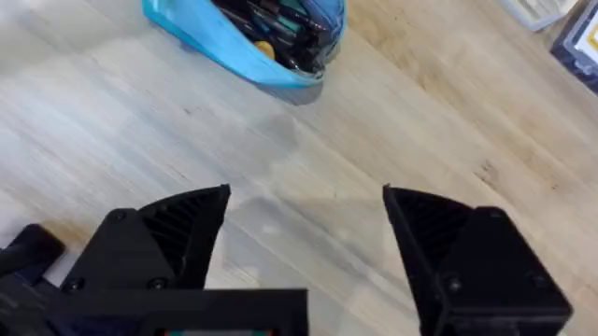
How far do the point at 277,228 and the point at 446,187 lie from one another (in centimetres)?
22.6

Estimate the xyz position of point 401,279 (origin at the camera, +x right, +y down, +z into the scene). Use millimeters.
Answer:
(124, 148, 434)

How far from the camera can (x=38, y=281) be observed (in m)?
0.367

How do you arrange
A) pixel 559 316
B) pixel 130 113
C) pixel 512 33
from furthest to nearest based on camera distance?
pixel 512 33, pixel 130 113, pixel 559 316

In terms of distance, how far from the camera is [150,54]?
1.322 feet

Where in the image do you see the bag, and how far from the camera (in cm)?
(215,42), 36.6 cm

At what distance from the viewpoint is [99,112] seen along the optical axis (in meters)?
0.392

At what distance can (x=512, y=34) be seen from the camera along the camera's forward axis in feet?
1.548

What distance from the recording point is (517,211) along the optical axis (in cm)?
45.9

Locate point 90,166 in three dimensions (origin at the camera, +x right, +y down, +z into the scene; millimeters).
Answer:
(-242, 4, 388)

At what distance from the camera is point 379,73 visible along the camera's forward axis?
44.1cm

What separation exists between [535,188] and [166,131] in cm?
48.6

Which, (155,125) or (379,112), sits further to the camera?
(379,112)

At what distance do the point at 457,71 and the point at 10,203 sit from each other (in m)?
0.559

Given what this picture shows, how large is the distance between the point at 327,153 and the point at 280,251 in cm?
13.3

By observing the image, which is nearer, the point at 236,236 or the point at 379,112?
the point at 236,236

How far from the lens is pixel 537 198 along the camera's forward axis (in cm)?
46.5

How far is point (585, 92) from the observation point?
1.587ft
